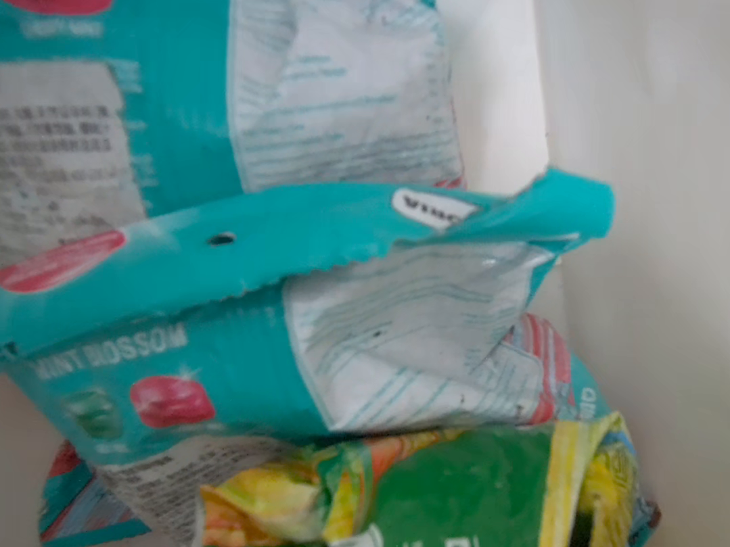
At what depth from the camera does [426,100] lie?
0.11 metres

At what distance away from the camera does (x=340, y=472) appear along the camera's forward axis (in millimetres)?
82

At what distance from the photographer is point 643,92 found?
94 millimetres

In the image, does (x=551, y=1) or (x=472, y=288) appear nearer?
(x=472, y=288)

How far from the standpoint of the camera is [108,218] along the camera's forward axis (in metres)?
0.10

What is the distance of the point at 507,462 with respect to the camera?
0.245 feet

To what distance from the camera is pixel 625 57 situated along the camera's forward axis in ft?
0.32

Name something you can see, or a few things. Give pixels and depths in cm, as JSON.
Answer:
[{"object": "green packet", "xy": [444, 527], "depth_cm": 6.9}]

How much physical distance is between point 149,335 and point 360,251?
43 millimetres

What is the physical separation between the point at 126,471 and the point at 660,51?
0.456ft

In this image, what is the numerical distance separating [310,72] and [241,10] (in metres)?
0.02

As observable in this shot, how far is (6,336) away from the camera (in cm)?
10.0

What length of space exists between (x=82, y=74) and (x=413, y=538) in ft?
0.32

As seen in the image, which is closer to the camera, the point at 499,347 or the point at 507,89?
the point at 499,347

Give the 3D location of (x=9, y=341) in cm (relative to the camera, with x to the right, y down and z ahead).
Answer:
(-6.5, 1.3, 10.0)

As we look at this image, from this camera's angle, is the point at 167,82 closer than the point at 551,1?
Yes

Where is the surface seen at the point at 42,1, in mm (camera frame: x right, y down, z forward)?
(-54, -44, 97)

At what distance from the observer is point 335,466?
0.273 ft
